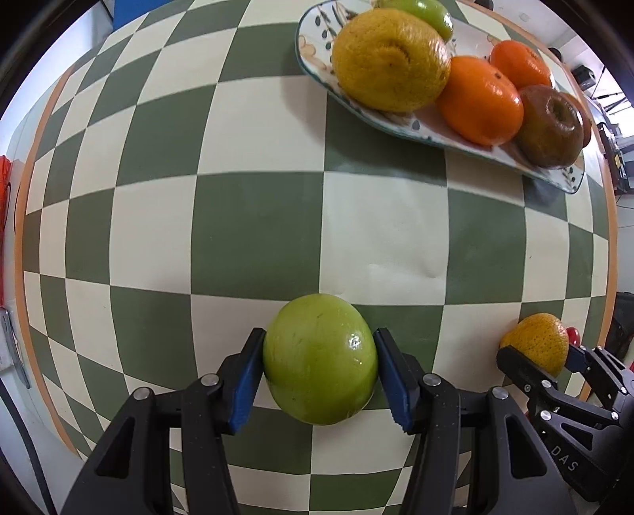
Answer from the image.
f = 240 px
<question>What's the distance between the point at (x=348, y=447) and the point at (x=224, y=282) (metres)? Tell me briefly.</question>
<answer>approx 0.146 m</answer>
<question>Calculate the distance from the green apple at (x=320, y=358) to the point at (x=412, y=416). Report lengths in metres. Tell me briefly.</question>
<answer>0.041 m</answer>
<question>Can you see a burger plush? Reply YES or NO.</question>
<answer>NO.</answer>
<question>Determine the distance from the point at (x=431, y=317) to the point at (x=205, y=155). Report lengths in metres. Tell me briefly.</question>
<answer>Just about 0.174 m.</answer>
